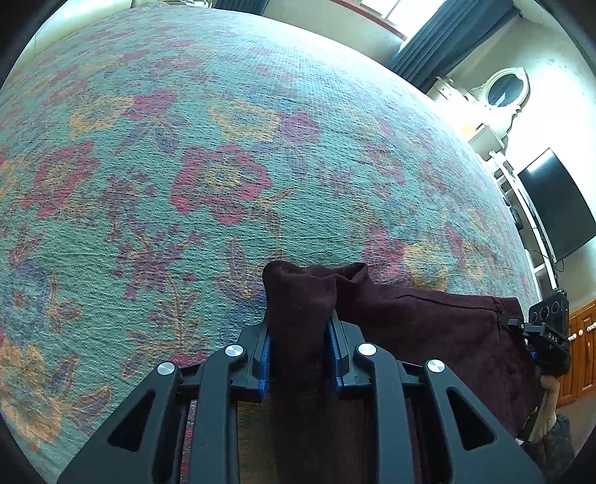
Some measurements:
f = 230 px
What is the true 3D distance from the pants at (x=410, y=328) to point (x=246, y=278), in metres? Leave out the unit.
0.120
What is the true 3D distance from point (x=238, y=228) to the teal floral bedspread at (x=224, y=149), in metres? Leave out the unit.
0.072
What is the true 3D distance from point (x=213, y=117) to point (x=249, y=207), in metres? Leave out the unit.
0.104
